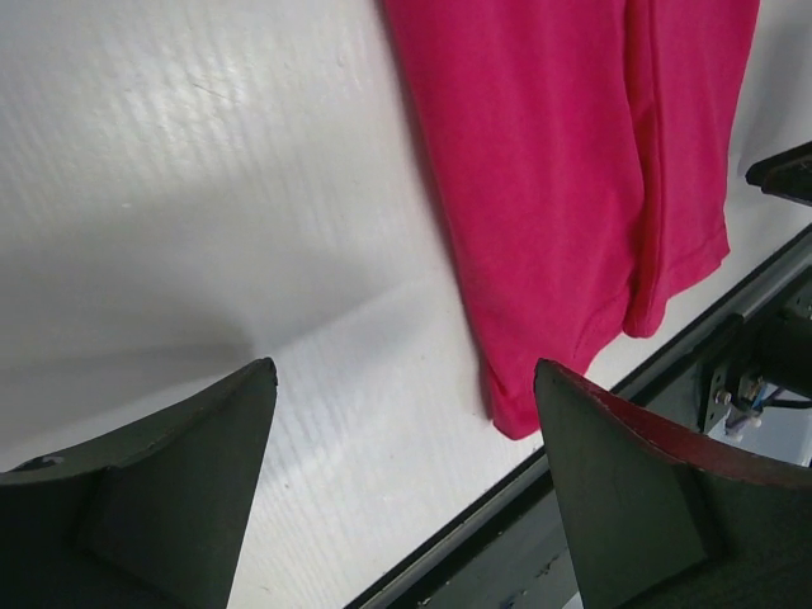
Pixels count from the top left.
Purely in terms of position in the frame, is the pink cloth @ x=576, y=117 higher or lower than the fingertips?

higher

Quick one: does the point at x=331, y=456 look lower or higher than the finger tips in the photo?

lower

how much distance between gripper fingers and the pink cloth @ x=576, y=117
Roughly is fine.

124 millimetres

